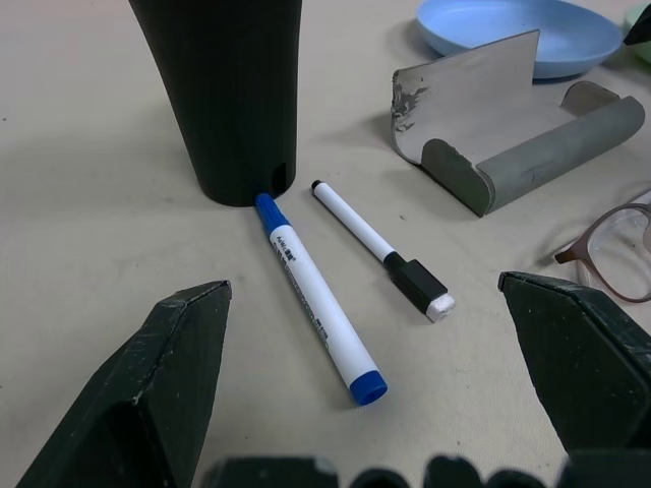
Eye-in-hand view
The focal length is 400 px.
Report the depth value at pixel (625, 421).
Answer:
Approx. 6.3 cm
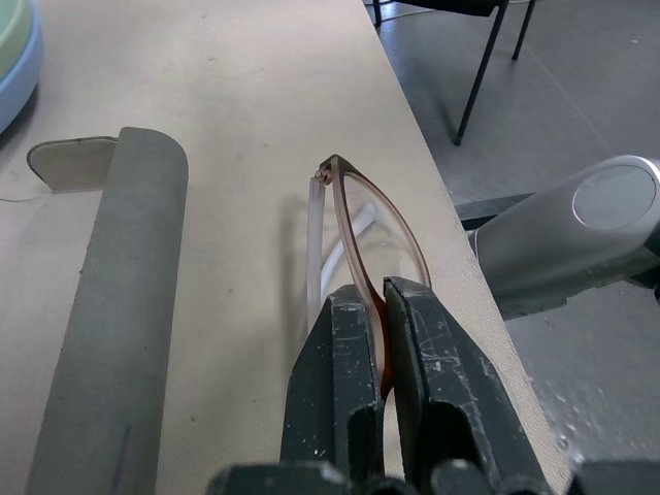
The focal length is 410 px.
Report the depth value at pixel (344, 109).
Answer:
Approx. 17.1 cm
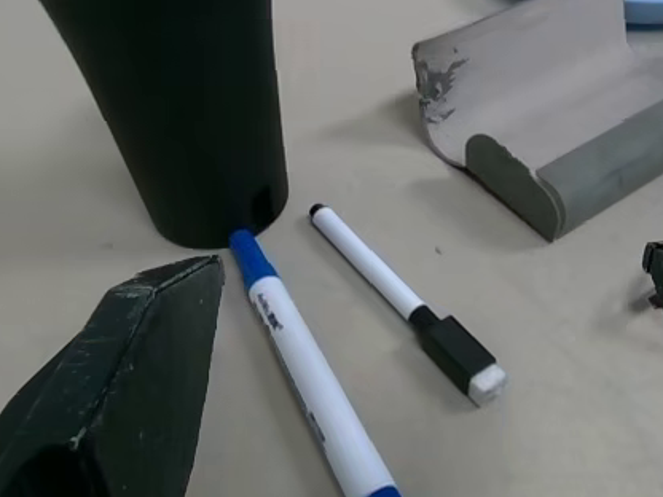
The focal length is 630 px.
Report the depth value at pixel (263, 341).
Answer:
Approx. 21.1 cm
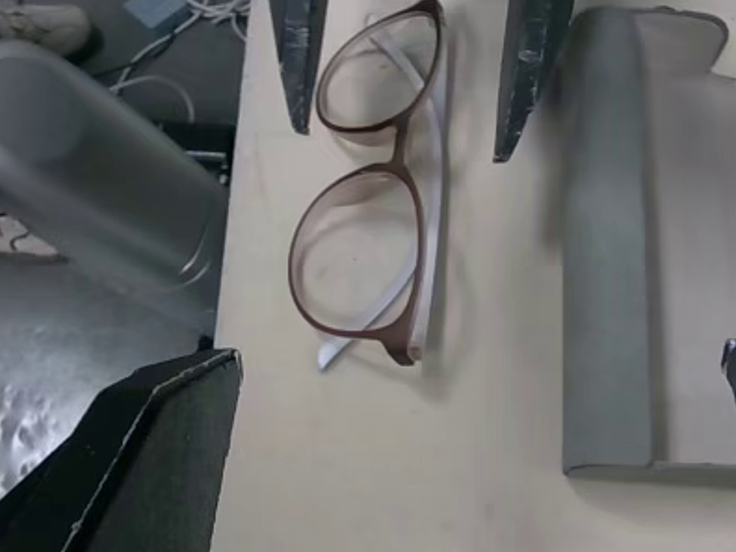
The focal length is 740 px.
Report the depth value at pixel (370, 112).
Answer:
Approx. 25.1 cm
